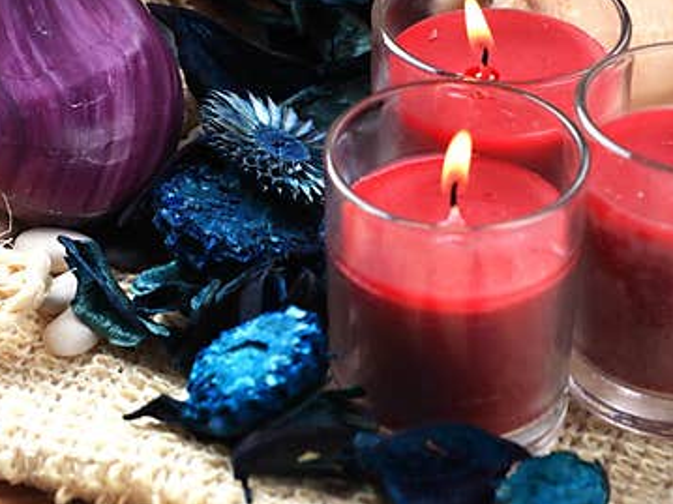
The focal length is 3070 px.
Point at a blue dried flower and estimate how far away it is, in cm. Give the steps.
Position in the image: (248, 375)
Edge pixels: (130, 418), (325, 330)
Span in the image = sqrt((325 - 130)^2 + (418 - 330)^2) = 214 px
Real span: about 3.6 cm
Distance = focal length * real span / span in the image = 3070 * 3.6 / 214 = 51.6 cm
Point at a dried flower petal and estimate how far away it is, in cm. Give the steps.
Position in the image: (437, 469)
Edge pixels: (362, 467), (525, 456)
Span in the image = sqrt((525 - 362)^2 + (467 - 456)^2) = 163 px
Real span: about 2.7 cm
Distance = focal length * real span / span in the image = 3070 * 2.7 / 163 = 50.9 cm
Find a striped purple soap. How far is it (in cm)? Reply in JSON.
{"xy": [8, 27], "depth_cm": 56.8}
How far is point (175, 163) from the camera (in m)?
0.58
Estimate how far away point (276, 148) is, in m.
0.56
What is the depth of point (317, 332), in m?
0.52
